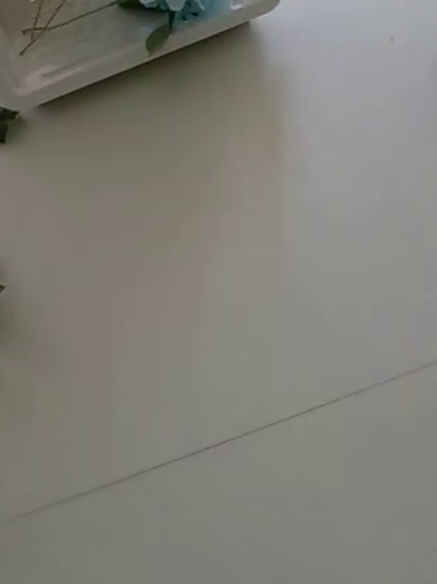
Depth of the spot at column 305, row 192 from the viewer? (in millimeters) About 613 millimeters
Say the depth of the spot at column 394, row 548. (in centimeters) About 42 centimeters
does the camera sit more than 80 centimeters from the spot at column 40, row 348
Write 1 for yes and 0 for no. 0
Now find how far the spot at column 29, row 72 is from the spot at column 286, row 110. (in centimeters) About 35 centimeters
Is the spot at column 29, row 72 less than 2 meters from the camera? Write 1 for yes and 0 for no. 1
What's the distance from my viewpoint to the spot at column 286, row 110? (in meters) About 0.68 meters
